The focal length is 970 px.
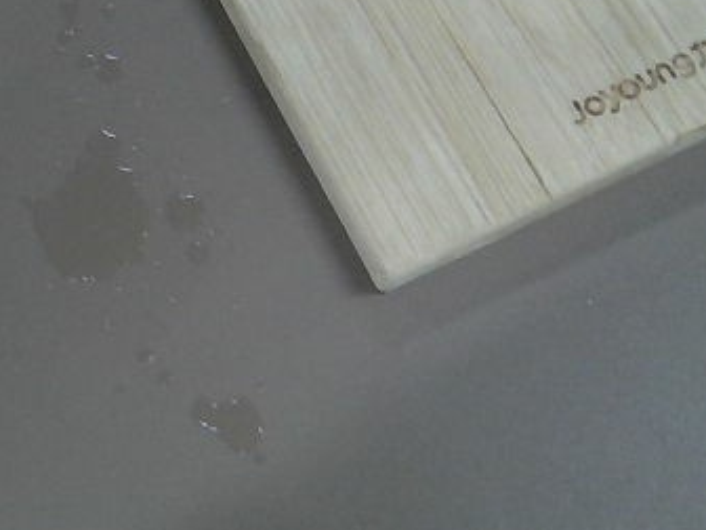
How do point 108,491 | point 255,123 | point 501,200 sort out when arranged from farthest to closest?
point 255,123, point 501,200, point 108,491

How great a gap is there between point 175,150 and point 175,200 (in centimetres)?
2.0

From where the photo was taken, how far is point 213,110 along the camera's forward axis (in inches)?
14.34

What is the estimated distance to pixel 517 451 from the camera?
33.1cm

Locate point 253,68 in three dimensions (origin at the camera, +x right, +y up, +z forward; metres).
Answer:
(-0.038, 0.074, 0.371)

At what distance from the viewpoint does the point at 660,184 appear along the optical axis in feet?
1.20

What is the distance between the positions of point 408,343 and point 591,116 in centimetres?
10.0

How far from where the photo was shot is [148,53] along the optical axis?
37.0cm

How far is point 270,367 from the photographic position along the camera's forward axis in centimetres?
33.4

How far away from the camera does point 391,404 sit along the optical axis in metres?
0.33

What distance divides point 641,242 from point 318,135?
0.12 meters

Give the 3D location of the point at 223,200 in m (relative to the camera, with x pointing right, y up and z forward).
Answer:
(-0.047, 0.023, 0.353)

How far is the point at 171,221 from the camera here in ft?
1.15

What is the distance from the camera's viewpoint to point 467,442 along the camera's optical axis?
1.084ft

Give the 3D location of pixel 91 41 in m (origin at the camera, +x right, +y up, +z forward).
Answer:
(-0.100, 0.086, 0.370)

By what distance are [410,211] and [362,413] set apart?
0.232 feet

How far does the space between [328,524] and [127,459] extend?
0.235 feet

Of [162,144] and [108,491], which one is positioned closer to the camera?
[108,491]

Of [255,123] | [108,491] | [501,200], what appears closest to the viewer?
[108,491]

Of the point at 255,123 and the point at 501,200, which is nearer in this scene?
the point at 501,200

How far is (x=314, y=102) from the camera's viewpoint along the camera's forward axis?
35.0 cm

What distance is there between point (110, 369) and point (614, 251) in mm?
181

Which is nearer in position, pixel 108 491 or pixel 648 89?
pixel 108 491
